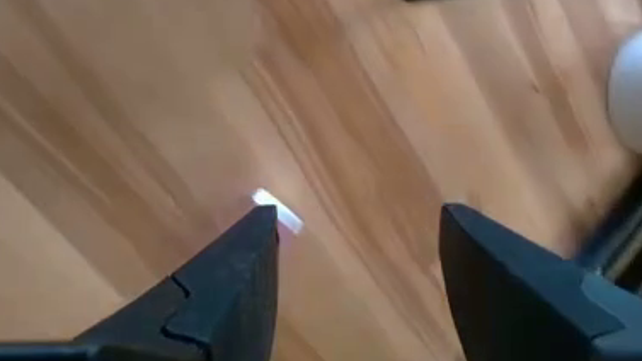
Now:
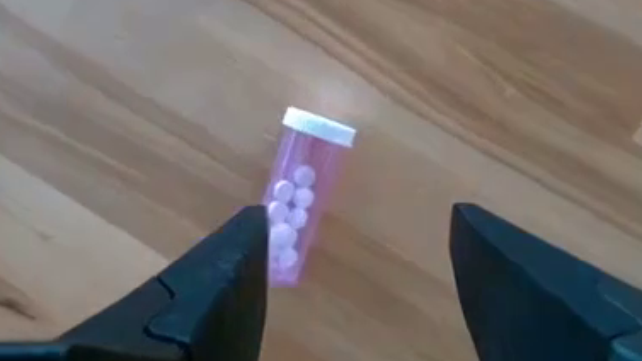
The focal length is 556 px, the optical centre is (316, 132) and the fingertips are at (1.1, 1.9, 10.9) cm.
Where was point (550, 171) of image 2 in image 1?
[388, 280]
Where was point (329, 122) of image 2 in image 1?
[284, 208]
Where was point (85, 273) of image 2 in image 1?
[18, 275]
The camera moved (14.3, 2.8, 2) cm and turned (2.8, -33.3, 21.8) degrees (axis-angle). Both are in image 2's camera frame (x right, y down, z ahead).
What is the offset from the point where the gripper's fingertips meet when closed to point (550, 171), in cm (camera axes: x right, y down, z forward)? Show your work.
In image 1: (388, 280)
Lens distortion: small
Corrected for the turn = (388, 280) rotated by (-2.8, 33.3, -21.8) degrees = (876, 238)
Parallax in x = 876 - 550 = 326 px
Pixels from centre = 876 - 316 = 560 px
Depth = (focal length * move right - pixels from centre * move ahead) / parallax = (556 * 14.3 - 560 * 2) / 326 = (7950.8 - 1120) / 326 = 6830.8 / 326 = 21.0 cm
Right of the camera = (x - centre x) * depth / focal length = (550 - 316) * 21.0 / 556 = 8.8 cm
Down from the camera = (y - centre y) * depth / focal length = (171 - 132) * 21.0 / 556 = 1.5 cm
Offset = (right, down, depth) - fingertips = (8.8, 1.5, 21.0) - (1.1, 1.9, 10.9) = (7.7, -0.4, 10.1) cm
Is that point where the fingertips would close? no
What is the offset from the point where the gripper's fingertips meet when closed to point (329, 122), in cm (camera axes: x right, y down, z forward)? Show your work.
In image 1: (284, 208)
Lens distortion: small
Corrected for the turn = (284, 208) rotated by (-2.8, 33.3, -21.8) degrees = (675, 189)
Parallax in x = 675 - 329 = 346 px
Pixels from centre = 675 - 316 = 359 px
Depth = (focal length * move right - pixels from centre * move ahead) / parallax = (556 * 14.3 - 359 * 2) / 346 = (7950.8 - 718) / 346 = 7232.8 / 346 = 20.9 cm
Right of the camera = (x - centre x) * depth / focal length = (329 - 316) * 20.9 / 556 = 0.5 cm
Down from the camera = (y - centre y) * depth / focal length = (122 - 132) * 20.9 / 556 = -0.4 cm
Offset = (right, down, depth) - fingertips = (0.5, -0.4, 20.9) - (1.1, 1.9, 10.9) = (-0.6, -2.3, 10.0) cm
Is that point where the fingertips would close? no
